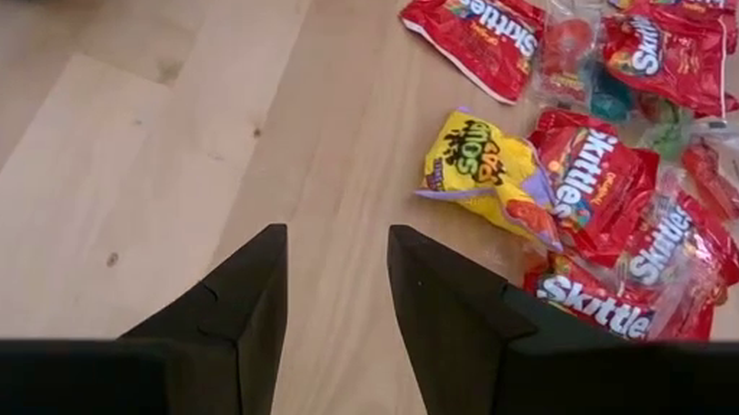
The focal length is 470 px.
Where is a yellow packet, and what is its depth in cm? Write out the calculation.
Pixel: (484, 173)
Edges: (431, 148), (552, 198)
Size in pixels = sqrt((552 - 431)**2 + (198 - 148)**2) = 131 px
Physical size ~ 6.1 cm
Depth = focal length * physical size / size in pixels = 470 * 6.1 / 131 = 21.9 cm
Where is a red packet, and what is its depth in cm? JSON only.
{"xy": [468, 13], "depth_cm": 27.0}
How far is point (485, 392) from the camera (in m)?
0.065
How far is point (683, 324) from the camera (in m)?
0.227
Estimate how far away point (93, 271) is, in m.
0.184
